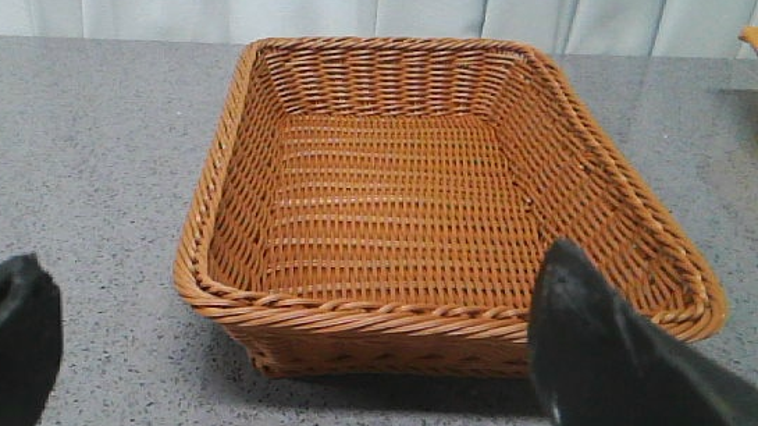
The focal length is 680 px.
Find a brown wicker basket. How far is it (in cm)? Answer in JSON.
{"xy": [424, 319], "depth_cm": 27.6}
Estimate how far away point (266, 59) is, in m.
0.549
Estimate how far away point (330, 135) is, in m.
0.537
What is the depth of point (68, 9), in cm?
72.0
